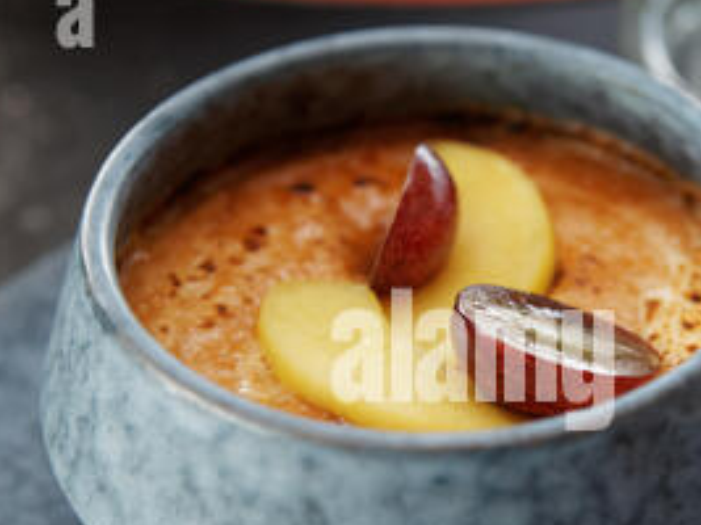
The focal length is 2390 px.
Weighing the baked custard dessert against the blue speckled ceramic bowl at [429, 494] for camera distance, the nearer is the blue speckled ceramic bowl.
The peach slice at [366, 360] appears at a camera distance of 298 millimetres.
